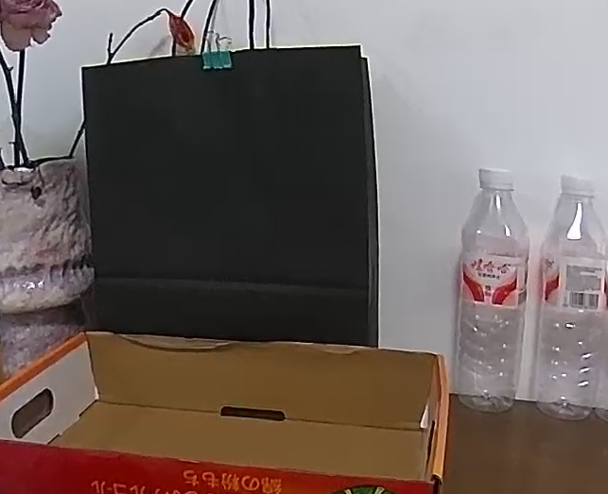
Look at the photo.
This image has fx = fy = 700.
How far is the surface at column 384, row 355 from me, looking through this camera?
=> 585 millimetres
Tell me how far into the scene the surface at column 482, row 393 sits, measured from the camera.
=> 648 millimetres
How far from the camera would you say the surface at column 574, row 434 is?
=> 606 millimetres
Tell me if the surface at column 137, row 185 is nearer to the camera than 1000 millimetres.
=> yes
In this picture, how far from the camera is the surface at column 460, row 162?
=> 671 millimetres
